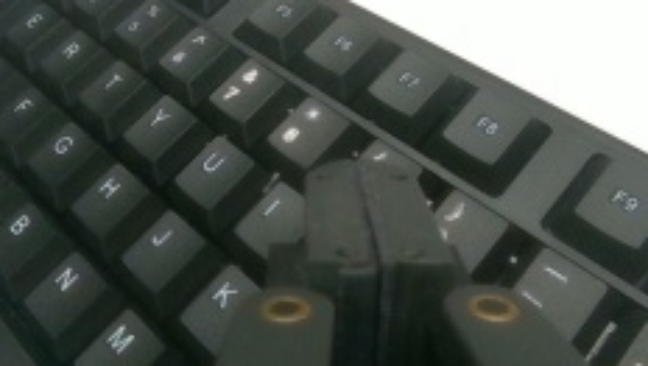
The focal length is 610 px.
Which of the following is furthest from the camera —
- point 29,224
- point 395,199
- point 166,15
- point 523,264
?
point 166,15

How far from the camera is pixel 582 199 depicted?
0.110 m

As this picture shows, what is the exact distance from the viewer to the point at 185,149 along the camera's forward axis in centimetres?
13.3

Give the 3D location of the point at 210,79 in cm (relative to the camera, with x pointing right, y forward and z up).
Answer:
(-2.7, 14.1, 2.4)

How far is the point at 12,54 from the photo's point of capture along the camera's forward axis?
16.1 cm

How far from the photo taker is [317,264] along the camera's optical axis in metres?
0.074

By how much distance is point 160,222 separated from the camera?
123 mm

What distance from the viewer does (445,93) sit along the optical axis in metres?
0.127

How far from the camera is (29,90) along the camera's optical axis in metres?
0.148

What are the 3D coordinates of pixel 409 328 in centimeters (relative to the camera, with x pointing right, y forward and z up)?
(1.1, 7.7, -1.8)

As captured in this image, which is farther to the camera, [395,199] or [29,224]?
[29,224]

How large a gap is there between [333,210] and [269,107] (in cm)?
5.5

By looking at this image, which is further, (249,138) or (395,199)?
(249,138)

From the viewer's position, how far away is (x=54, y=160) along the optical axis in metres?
0.136

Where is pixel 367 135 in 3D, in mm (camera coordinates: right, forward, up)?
(9, 127, 10)

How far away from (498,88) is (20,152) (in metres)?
0.110

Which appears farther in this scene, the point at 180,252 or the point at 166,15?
the point at 166,15

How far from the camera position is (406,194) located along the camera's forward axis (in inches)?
3.47

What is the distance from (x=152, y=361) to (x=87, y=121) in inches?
2.55

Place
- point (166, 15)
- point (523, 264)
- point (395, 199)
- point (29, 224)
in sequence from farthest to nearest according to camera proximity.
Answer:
point (166, 15)
point (29, 224)
point (523, 264)
point (395, 199)

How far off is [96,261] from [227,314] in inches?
1.37
